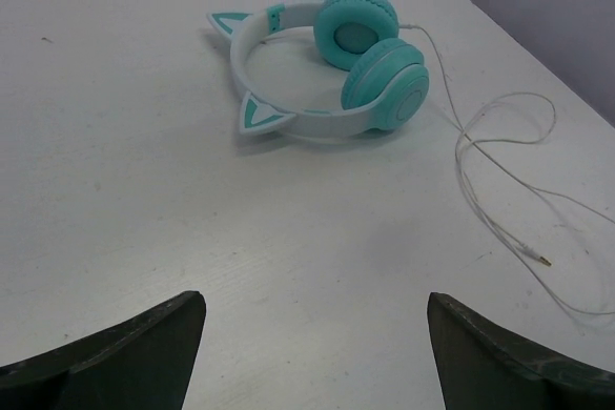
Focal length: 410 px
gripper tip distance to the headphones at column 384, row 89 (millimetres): 281
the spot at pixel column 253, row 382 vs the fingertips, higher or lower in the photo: lower
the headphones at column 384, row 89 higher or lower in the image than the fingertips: higher
